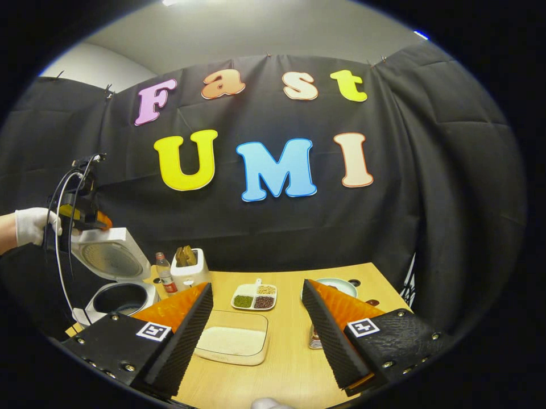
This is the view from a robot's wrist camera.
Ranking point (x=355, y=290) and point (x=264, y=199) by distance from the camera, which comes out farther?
point (x=264, y=199)
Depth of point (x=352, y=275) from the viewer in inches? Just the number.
25.9
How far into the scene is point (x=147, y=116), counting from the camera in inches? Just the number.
27.5
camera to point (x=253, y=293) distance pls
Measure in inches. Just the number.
23.1
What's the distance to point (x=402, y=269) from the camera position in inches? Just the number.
29.5
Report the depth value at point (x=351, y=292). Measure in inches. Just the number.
20.7
